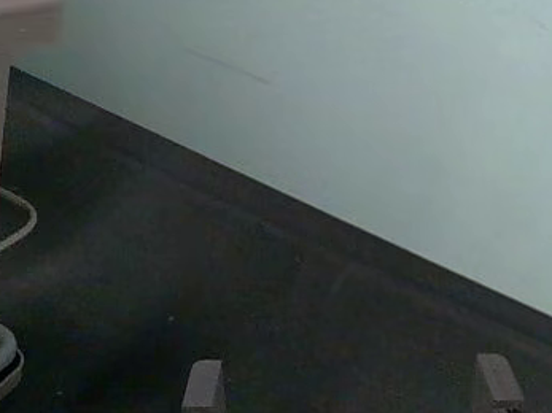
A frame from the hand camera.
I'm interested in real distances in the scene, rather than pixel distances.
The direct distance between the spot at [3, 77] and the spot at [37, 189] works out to twenty-one centimetres.
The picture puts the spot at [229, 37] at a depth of seventy-one centimetres.
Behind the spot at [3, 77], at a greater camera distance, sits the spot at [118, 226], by nineteen centimetres.
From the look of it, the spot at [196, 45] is seventy-three centimetres from the camera.
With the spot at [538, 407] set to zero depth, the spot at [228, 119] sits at forty-two centimetres.
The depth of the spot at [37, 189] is thirty-seven centimetres.
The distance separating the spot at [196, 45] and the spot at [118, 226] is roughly forty-two centimetres.
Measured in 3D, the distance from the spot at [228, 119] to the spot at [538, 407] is fifty-one centimetres.
